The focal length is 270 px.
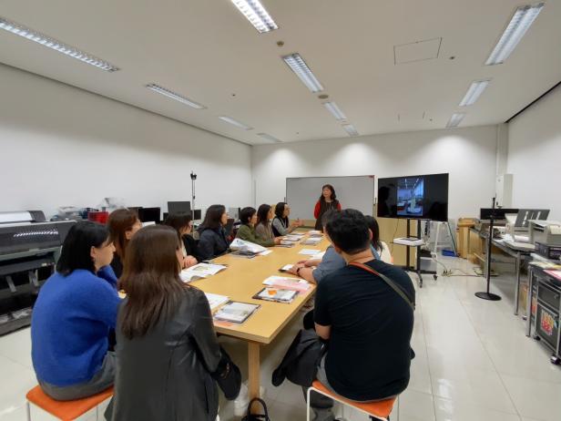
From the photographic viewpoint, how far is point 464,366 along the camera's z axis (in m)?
2.26

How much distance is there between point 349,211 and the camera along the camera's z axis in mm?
1401

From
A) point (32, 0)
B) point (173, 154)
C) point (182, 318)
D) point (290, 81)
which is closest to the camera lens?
point (182, 318)

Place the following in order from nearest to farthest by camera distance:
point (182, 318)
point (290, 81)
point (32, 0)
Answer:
point (182, 318) → point (32, 0) → point (290, 81)

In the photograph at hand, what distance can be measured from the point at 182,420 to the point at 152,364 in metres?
0.25

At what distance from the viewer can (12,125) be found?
3619mm

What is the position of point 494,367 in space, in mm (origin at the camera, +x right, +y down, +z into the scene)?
(1756, 1286, 2244)

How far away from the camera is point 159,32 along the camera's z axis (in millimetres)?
2865

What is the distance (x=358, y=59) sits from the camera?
3443 mm

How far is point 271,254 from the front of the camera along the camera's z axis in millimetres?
2949

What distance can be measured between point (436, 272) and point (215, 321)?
449 cm

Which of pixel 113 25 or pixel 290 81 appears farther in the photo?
pixel 290 81

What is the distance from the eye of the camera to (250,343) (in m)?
1.54

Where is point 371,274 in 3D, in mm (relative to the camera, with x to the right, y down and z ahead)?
(382, 270, 1154)

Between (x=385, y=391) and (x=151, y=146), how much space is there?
584 centimetres

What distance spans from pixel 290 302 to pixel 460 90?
4677 millimetres

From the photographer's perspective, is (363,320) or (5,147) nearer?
(363,320)

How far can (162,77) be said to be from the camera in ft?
12.9

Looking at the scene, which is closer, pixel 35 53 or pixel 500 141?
pixel 35 53

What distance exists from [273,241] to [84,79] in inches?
144

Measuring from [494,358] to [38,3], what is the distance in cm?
505

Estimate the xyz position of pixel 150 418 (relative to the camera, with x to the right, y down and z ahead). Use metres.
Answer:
(-0.47, 0.75, 0.99)

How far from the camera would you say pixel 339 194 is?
706 cm
